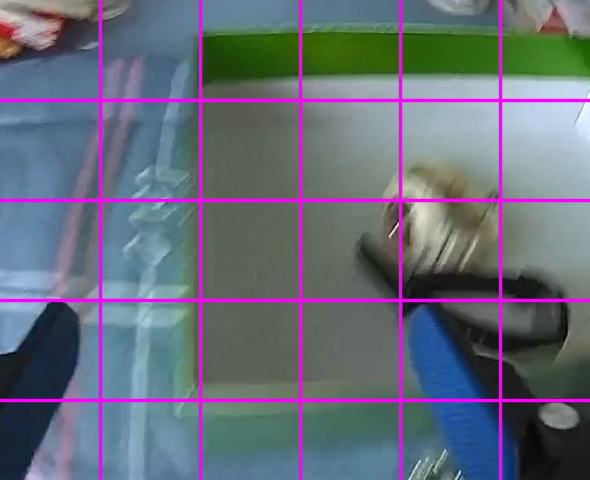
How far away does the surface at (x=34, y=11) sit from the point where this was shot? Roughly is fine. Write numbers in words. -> Thirty-five centimetres
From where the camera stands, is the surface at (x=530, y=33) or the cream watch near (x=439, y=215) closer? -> The cream watch near (x=439, y=215)
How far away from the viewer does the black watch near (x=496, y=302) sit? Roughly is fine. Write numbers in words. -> Twenty-six centimetres
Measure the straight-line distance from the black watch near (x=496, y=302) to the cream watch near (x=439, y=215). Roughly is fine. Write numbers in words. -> Six centimetres
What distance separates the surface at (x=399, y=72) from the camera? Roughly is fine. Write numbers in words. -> Thirty centimetres
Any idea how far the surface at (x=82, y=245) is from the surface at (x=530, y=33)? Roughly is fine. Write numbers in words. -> Twenty-nine centimetres
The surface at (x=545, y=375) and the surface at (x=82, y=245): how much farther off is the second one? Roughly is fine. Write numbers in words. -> Ten centimetres
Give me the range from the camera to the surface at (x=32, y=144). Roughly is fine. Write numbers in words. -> Thirty-one centimetres
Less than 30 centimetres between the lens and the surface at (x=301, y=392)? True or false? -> True
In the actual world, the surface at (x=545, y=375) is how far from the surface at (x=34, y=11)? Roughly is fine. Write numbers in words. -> Forty-one centimetres
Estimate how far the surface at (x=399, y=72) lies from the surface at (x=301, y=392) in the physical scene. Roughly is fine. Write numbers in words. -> Twenty-two centimetres
